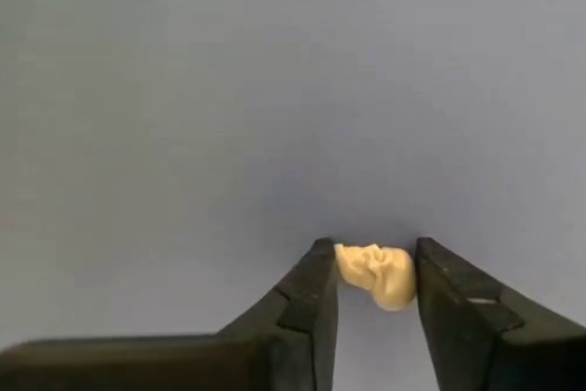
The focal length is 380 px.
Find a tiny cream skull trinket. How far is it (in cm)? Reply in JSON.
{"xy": [379, 273], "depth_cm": 10.2}
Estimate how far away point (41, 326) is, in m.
0.110
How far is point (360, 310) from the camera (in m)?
0.113
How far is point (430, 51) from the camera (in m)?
0.095
